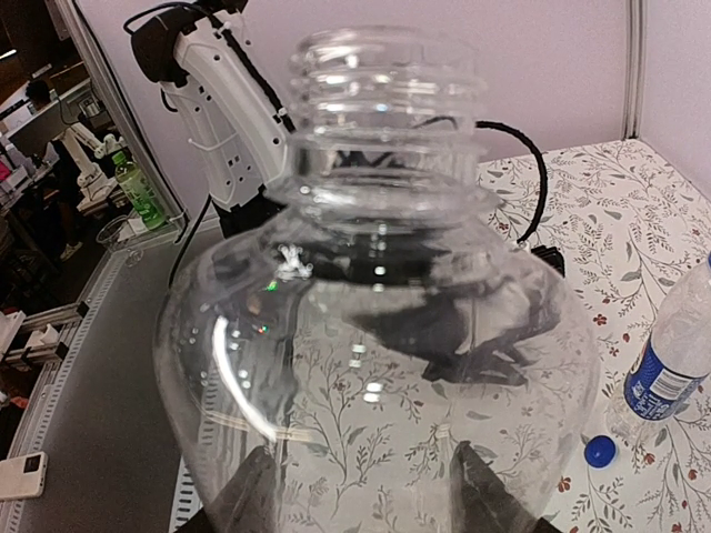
A straight line from the green bottle at column 139, row 189 to the spot at pixel column 153, row 38 would be 0.586 meters long.
When the spot at pixel column 589, row 275 and the green bottle at column 139, row 189 are compared by distance to the camera, the closer is the spot at pixel column 589, row 275.
Looking at the spot at pixel column 197, row 193 and the spot at pixel column 550, row 88, the camera sits closer to the spot at pixel column 550, row 88.
From the viewpoint of this photo, the spot at pixel column 151, row 154 is 0.688 meters away.
